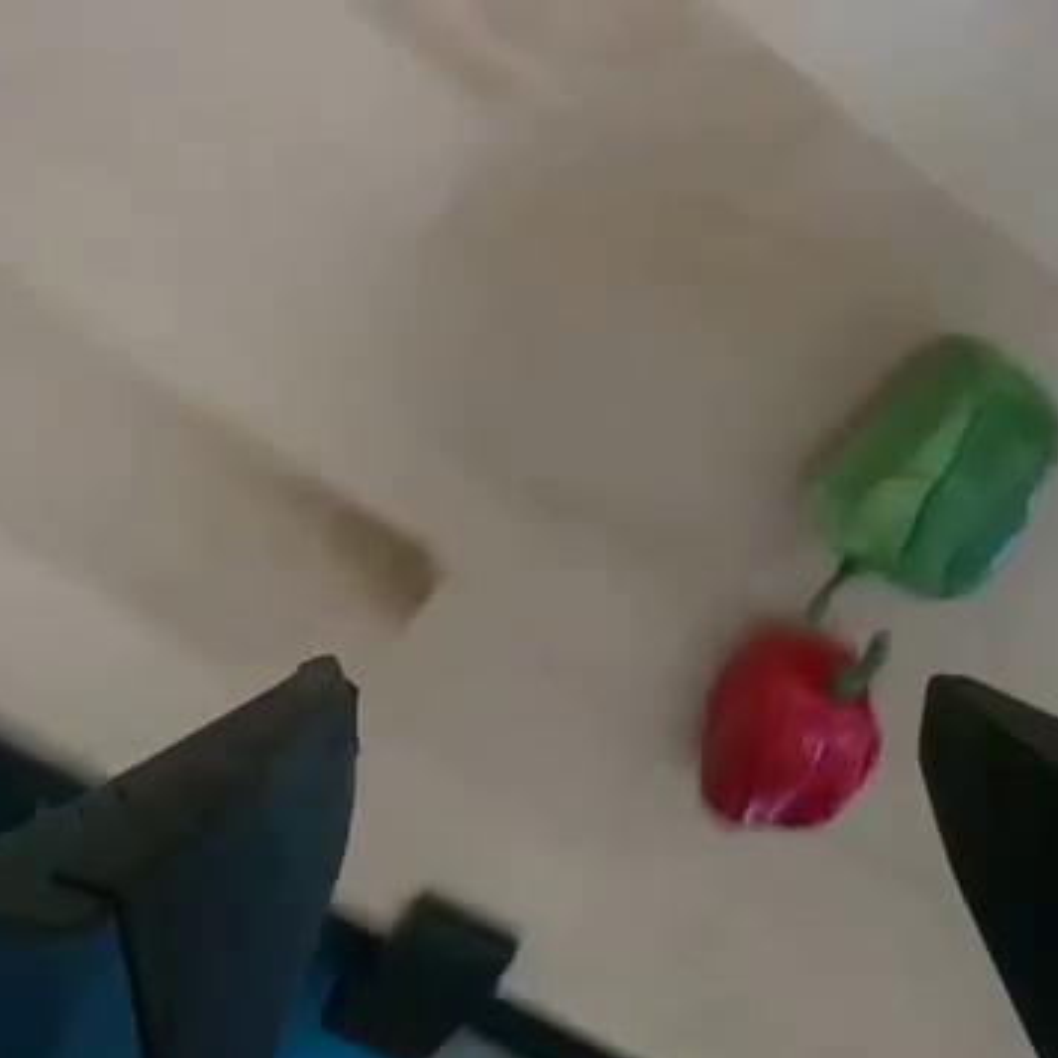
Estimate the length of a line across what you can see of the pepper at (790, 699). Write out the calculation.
Real size ≈ 2.8 cm
Edges: (711, 694), (874, 705)
Size in pixels = √((874 - 711)² + (705 - 694)²) = 163 px
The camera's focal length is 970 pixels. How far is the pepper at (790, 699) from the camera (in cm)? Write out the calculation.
Depth = focal length · real size / size in pixels = 970 · 2.8 / 163 = 16.7 cm
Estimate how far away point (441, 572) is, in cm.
17.0
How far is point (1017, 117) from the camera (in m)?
0.127
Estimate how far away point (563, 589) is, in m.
0.168
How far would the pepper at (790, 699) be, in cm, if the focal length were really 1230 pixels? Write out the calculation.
Depth = focal length · real size / size in pixels = 1230 · 2.8 / 163 = 21.1 cm
